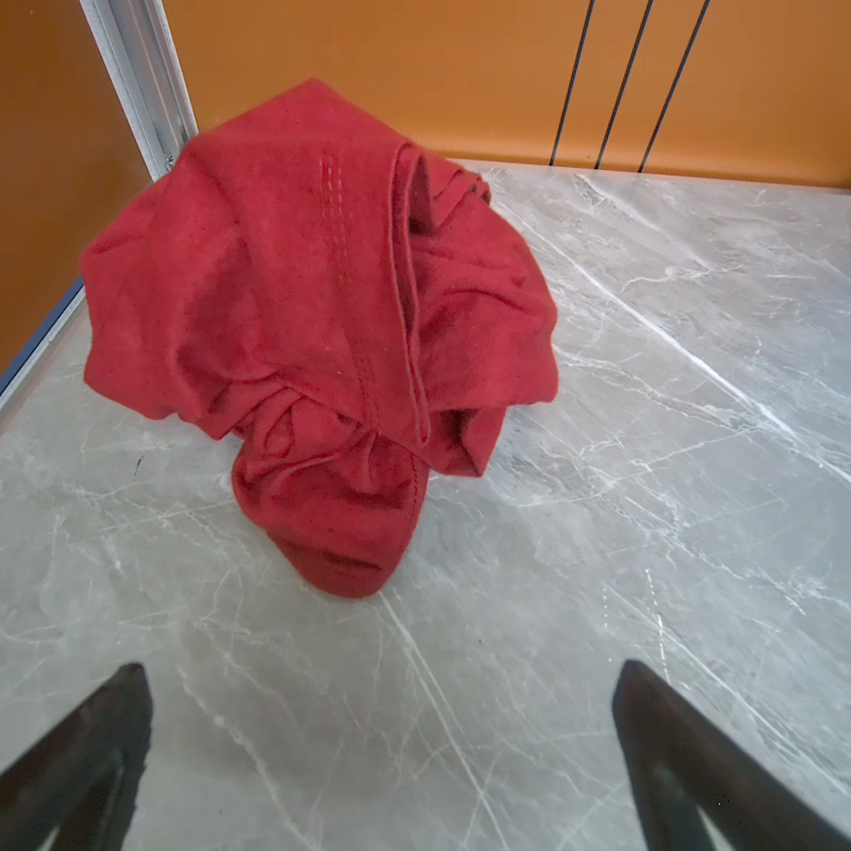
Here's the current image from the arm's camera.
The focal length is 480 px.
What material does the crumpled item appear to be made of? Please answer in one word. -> Fabric
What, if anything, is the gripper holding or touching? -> Nothing; the gripper is empty.
width of the cloth @ [309, 332]? -> 16 cm
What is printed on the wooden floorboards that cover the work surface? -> The surface is grey and marble-patterned, not floorboards.
